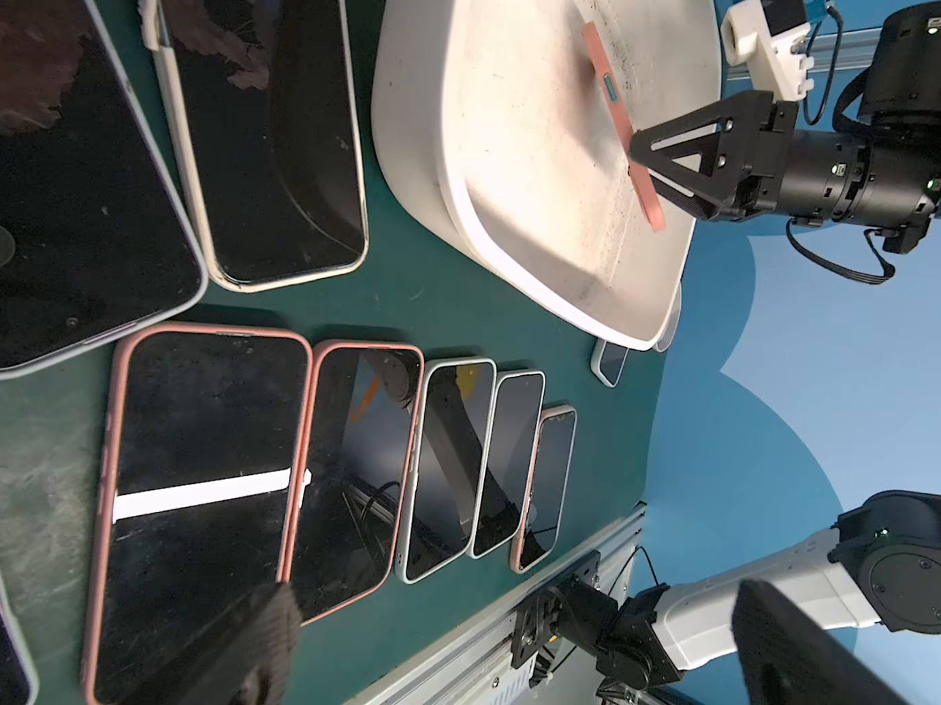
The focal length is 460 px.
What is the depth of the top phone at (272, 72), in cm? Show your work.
Real size ≈ 7.5 cm
Edges: (166, 94), (349, 57)
Size in pixels = √((349 - 166)² + (94 - 57)²) = 187 px
Distance from the camera = focal length × real size / size in pixels = 460 × 7.5 / 187 = 18.4 cm
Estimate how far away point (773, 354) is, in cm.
72.4
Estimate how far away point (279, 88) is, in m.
0.189
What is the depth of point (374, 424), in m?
0.264
